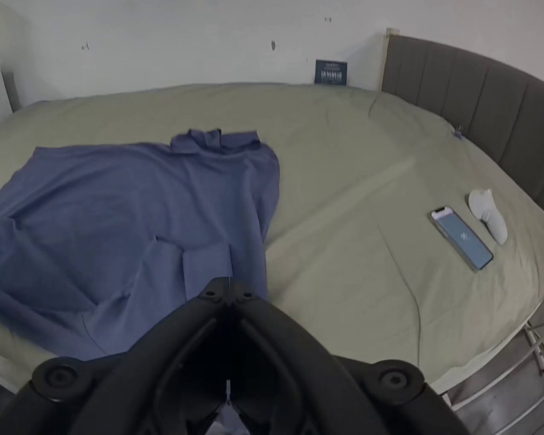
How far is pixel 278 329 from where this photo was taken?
75mm

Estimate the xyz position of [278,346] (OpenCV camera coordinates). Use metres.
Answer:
(0.003, 0.039, 0.068)

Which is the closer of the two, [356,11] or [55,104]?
[55,104]

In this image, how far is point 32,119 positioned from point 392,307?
129.0cm

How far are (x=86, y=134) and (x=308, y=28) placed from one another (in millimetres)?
1052

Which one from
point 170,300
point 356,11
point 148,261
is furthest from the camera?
point 356,11

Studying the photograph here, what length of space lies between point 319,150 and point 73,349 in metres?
0.54

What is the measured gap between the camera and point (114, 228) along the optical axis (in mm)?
304

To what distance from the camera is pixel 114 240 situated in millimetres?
290

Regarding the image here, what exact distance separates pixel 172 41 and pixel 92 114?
1.755 feet

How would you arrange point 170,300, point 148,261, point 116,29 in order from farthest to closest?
point 116,29 > point 148,261 > point 170,300

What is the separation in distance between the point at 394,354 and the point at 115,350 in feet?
0.94

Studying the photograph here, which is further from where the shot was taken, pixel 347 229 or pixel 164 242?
pixel 347 229

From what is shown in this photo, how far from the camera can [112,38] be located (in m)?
0.75

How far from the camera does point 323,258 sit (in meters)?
0.31

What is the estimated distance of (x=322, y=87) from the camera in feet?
3.29

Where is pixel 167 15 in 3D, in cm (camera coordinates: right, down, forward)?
(-44.3, -90.1, 74.7)

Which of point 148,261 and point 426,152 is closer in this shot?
point 148,261

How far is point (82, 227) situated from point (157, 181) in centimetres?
15.3

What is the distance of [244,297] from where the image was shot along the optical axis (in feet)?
0.31

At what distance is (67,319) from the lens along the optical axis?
19.0 cm

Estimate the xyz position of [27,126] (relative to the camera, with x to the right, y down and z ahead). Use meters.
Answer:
(-0.946, -0.314, 0.554)

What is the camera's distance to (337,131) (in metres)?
0.59
